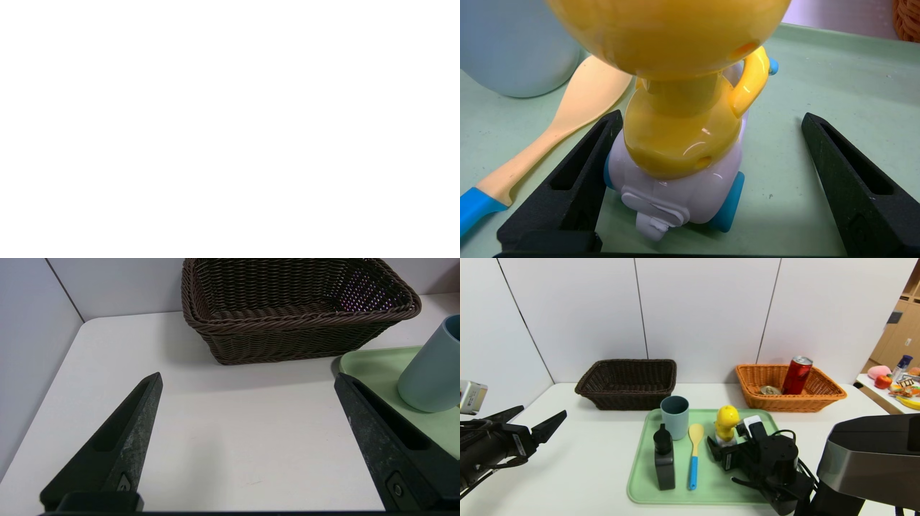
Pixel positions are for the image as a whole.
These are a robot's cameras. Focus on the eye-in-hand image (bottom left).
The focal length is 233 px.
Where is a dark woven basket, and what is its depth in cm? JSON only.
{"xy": [287, 341], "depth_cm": 30.4}
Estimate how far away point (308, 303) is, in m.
0.435
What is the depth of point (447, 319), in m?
0.244
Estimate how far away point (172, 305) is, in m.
0.441
